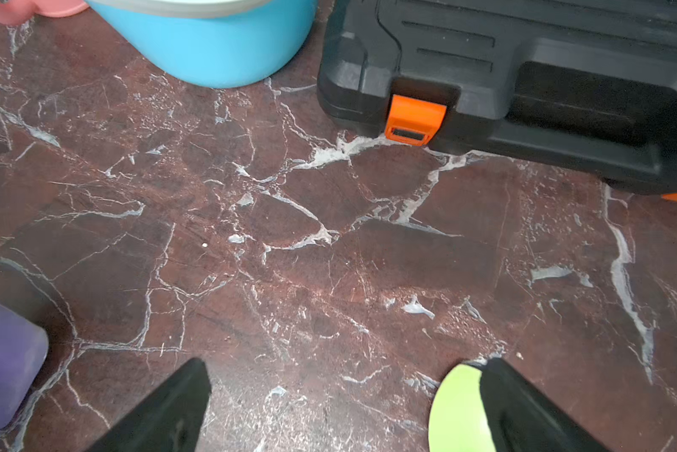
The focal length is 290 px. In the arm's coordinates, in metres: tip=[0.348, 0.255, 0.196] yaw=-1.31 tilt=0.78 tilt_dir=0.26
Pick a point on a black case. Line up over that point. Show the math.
Black case: pixel (589, 63)
Where the gripper would land: (345, 333)
Gap right in the image: about 0.160 m
Gap up in the image: about 0.163 m
Image right, in the arm's axes = (cos(yaw), sin(yaw)) = (cos(-1.31), sin(-1.31)) = (0.258, -0.966)
Image up, in the arm's axes = (-sin(yaw), cos(yaw)) = (0.966, 0.258)
Move = gap right * image right + gap up * image up = 0.160 * (0.258, -0.966) + 0.163 * (0.966, 0.258) = (0.199, -0.113) m
Goal = tip + move = (0.348, 0.255) + (0.199, -0.113) = (0.547, 0.142) m
Distance to move = sqrt(0.199^2 + (-0.113)^2) = 0.229 m
Lined up already (within 0.02 m)? 0.229 >= 0.02, so no
